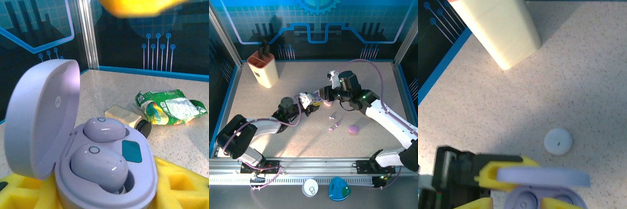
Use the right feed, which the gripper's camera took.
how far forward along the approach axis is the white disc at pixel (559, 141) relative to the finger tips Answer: 25.3 centimetres.
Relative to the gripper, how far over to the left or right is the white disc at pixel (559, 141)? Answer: 7.6 centimetres to the right.
